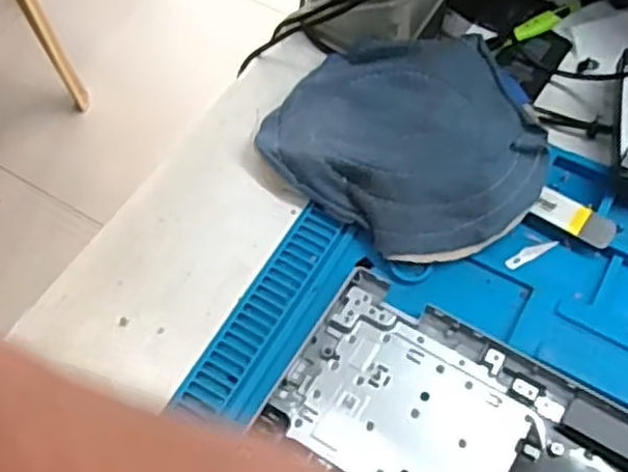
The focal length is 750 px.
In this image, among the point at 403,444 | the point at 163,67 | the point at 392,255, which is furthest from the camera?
the point at 163,67

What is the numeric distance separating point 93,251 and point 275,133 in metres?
0.13

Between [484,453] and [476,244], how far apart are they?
0.377 feet

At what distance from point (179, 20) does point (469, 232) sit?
1.24 metres

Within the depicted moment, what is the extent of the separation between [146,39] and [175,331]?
4.072 ft

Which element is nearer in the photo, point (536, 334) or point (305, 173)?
point (536, 334)

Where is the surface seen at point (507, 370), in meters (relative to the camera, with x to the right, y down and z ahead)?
(0.100, 0.070, 0.389)

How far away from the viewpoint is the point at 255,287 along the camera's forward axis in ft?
1.38

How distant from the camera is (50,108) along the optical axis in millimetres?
1445

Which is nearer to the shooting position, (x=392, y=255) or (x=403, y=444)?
(x=403, y=444)

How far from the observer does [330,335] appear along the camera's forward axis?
39.9cm

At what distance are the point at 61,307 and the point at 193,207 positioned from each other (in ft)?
0.31

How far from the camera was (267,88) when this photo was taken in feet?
1.62

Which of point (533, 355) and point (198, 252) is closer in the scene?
point (533, 355)

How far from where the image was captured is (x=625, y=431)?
37.0 cm

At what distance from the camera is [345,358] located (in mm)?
393

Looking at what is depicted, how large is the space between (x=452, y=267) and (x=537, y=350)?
6.4 cm

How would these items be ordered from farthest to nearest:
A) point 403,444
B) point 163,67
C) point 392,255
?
point 163,67
point 392,255
point 403,444

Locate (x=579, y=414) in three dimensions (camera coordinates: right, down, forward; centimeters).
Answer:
(13.2, 8.9, 37.6)

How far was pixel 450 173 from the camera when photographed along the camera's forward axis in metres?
0.44

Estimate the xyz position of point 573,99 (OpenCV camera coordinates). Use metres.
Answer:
(0.168, -0.089, 0.489)

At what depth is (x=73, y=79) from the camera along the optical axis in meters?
1.40

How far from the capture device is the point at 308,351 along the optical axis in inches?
15.54
